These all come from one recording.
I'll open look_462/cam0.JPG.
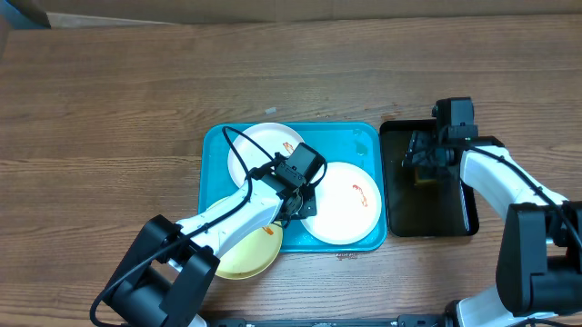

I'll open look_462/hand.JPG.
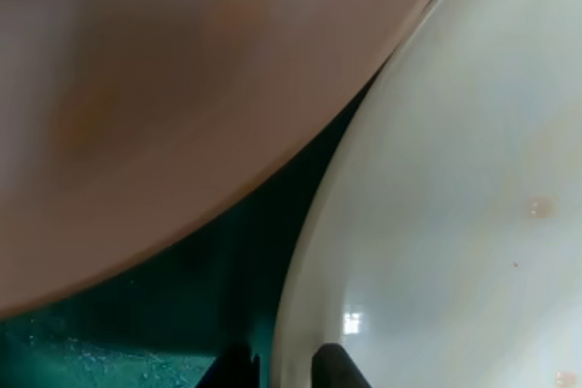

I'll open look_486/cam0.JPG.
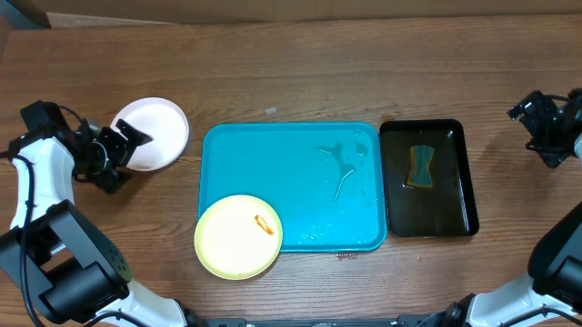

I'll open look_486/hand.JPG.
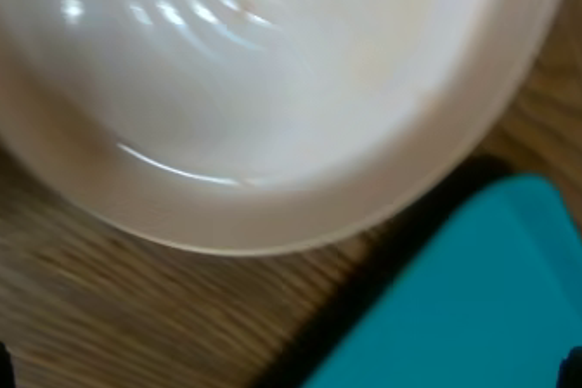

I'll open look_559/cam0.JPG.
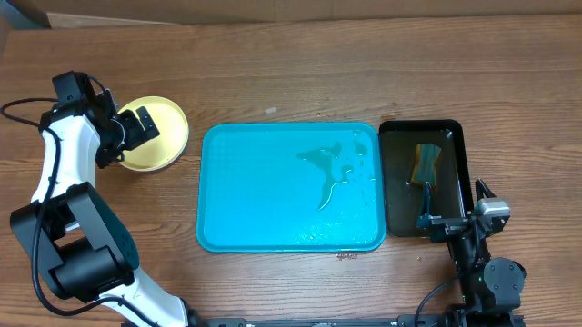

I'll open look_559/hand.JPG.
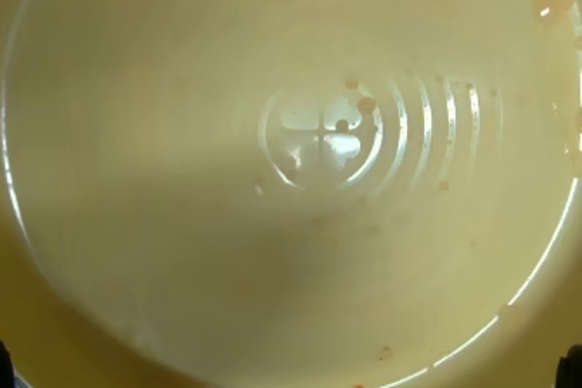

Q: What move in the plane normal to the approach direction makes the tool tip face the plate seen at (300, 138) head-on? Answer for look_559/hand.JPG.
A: Right: 0.5 centimetres; up: 1.1 centimetres.
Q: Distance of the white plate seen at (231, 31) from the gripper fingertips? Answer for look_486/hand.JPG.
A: 9.8 centimetres.
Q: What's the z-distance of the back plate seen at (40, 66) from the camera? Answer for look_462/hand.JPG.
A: 8.3 centimetres.
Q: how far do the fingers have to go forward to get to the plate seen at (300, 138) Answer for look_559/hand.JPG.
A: 7.7 centimetres.
